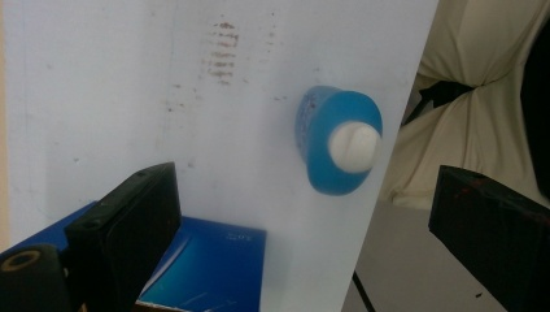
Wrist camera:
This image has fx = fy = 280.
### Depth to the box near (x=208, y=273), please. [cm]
Maybe 29.4 centimetres.

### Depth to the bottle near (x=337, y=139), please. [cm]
Maybe 17.9 centimetres.

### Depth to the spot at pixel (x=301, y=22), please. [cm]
Maybe 34.0 centimetres.

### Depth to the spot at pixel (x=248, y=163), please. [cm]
Maybe 37.7 centimetres.

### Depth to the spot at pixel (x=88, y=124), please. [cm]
Maybe 36.6 centimetres.

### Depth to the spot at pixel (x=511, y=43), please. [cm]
Maybe 43.8 centimetres.

